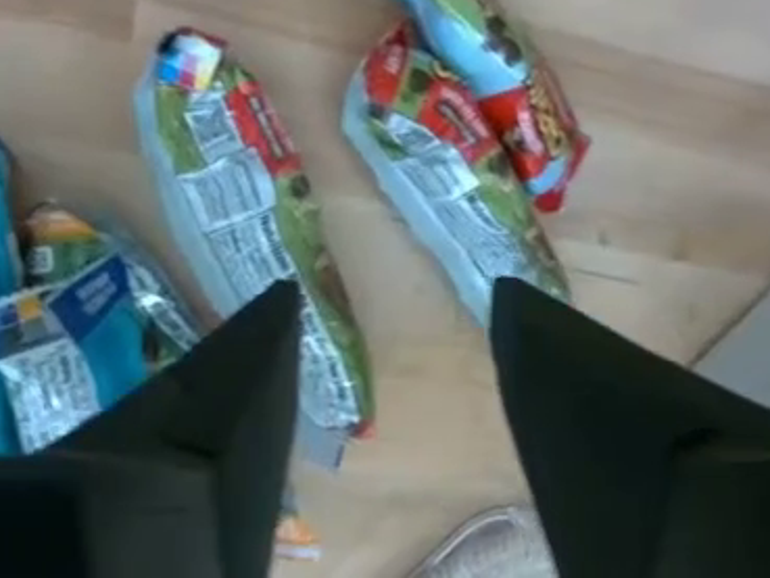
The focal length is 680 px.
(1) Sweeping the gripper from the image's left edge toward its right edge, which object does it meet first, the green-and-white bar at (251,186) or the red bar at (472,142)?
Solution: The green-and-white bar
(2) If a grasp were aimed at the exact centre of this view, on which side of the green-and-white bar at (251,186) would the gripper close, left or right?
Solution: Right
